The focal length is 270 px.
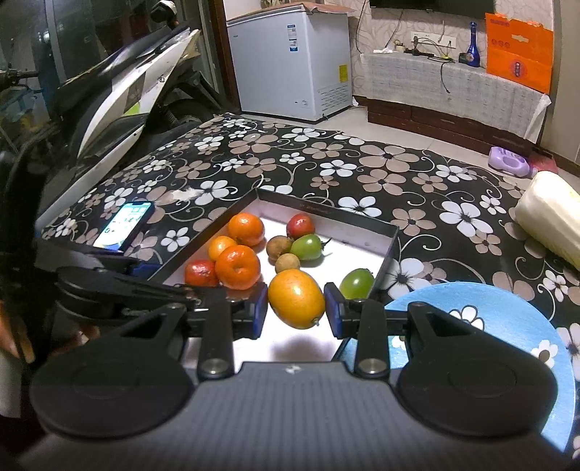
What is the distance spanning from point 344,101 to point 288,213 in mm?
1993

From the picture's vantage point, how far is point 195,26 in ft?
3.352

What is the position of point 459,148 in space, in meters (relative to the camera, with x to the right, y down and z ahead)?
(1.030, -0.466, 1.402)

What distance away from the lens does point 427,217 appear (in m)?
0.306

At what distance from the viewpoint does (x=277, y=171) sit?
0.431 m

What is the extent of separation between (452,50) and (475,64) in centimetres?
25.5

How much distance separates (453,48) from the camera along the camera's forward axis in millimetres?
1337

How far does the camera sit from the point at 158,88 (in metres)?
0.948

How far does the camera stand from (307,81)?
64.19 inches

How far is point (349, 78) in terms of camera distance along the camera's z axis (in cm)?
191.7

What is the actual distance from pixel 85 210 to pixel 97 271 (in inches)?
16.38

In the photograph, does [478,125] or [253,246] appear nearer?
[253,246]

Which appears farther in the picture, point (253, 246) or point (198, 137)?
point (198, 137)

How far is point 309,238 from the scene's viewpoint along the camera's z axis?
0.861ft

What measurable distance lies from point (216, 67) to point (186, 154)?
195.3 cm

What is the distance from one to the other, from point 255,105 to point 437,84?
143.0 centimetres

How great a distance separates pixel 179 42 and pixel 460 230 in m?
1.272

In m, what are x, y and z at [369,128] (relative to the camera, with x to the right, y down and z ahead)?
(0.507, -0.641, 1.697)

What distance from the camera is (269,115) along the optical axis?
206.5 cm

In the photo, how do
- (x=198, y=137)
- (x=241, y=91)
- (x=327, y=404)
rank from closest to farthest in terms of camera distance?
(x=327, y=404)
(x=198, y=137)
(x=241, y=91)

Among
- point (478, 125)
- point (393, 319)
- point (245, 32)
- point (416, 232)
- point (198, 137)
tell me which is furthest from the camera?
point (245, 32)

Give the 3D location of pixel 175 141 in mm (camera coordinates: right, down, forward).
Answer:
(-306, -213, 628)
